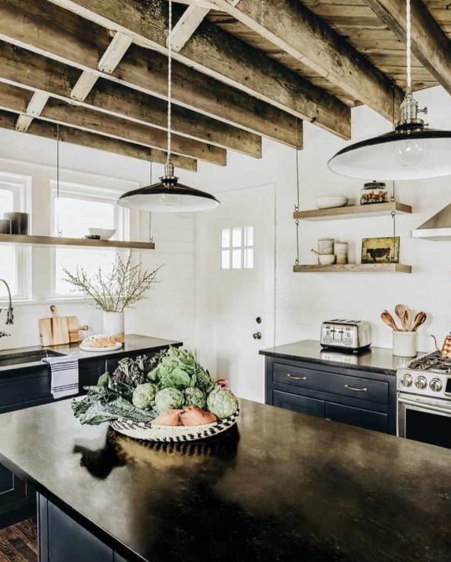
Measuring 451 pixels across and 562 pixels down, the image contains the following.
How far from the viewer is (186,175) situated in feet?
15.8

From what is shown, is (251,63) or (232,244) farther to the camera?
(232,244)

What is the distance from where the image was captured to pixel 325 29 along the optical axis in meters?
2.28

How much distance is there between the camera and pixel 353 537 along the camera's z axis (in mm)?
1018

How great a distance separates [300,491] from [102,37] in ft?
7.35

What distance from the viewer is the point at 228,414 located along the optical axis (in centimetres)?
165

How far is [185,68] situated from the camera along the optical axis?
2.69 meters

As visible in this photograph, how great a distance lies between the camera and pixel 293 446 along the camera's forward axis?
5.07 ft

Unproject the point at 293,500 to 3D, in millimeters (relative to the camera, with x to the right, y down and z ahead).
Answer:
(177, 573, 1182)

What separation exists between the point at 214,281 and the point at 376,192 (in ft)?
6.35

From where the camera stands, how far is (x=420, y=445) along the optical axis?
5.19 ft

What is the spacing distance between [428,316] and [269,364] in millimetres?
1189

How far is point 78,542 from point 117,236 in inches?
127

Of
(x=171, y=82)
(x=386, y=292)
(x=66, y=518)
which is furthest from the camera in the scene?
(x=386, y=292)

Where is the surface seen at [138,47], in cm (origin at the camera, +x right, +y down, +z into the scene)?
(-48, -129, 246)

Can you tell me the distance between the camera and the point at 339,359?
301cm

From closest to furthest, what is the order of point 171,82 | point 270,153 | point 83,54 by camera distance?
1. point 83,54
2. point 171,82
3. point 270,153

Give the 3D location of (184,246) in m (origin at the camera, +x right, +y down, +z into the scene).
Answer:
(-0.43, -0.36, 4.70)

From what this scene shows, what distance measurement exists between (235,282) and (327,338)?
1.33 meters

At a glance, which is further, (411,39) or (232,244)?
(232,244)

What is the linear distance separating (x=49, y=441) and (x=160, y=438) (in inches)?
15.9

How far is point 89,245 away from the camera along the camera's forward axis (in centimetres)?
351

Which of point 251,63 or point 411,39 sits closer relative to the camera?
point 411,39
